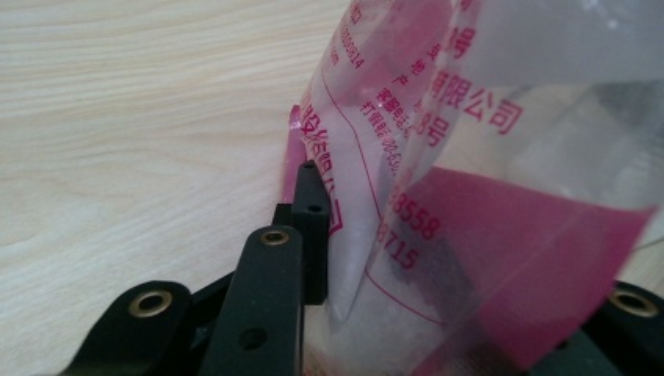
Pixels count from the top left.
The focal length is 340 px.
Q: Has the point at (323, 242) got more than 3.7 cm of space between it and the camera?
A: Yes
